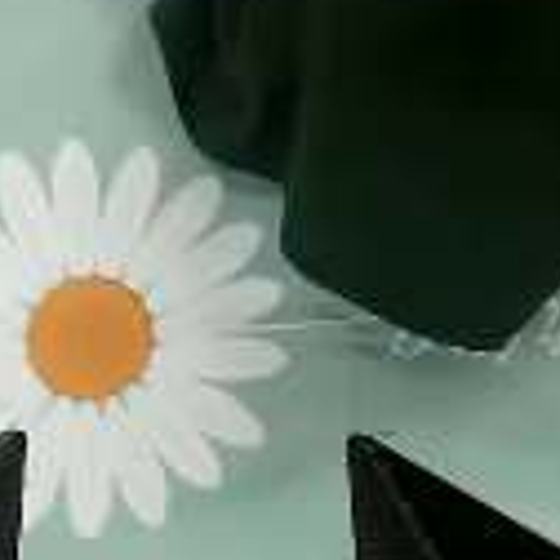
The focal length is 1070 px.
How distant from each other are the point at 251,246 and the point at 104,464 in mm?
81

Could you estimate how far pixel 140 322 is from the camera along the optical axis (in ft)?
1.059

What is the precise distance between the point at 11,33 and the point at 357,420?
0.160 m

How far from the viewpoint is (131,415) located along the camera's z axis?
32.3 centimetres

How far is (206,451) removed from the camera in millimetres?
330

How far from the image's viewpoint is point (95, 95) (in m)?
0.317

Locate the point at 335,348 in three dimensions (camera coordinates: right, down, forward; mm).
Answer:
(17, 22, 340)

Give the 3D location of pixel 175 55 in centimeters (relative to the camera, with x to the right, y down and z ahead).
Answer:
(-3.0, -6.6, 31.2)

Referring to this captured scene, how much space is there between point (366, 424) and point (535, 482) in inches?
2.50

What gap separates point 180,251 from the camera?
0.325 m

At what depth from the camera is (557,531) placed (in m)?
0.365

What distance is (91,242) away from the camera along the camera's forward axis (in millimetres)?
318

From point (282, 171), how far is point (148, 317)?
0.060 metres

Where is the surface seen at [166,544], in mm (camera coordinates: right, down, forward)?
(-35, 82, 329)

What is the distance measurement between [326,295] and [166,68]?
0.282ft

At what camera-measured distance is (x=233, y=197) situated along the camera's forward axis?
329 mm

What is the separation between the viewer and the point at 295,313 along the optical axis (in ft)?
1.102
